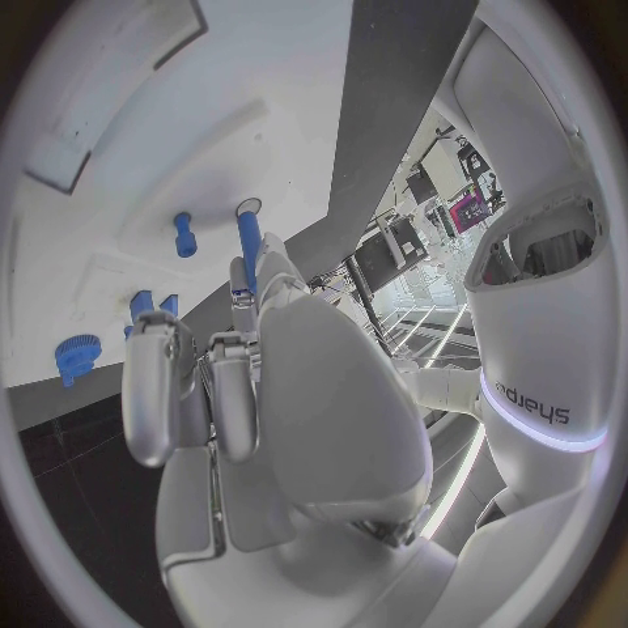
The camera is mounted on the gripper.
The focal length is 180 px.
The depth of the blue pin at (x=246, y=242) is 12.2 cm.
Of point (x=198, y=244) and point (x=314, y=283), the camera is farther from point (x=314, y=283).
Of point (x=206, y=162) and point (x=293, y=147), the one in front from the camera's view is point (x=206, y=162).
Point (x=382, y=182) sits 22.5 cm from the camera.
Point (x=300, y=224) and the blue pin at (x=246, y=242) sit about 10.6 cm from each other.
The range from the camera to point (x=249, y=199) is 11.9 cm.
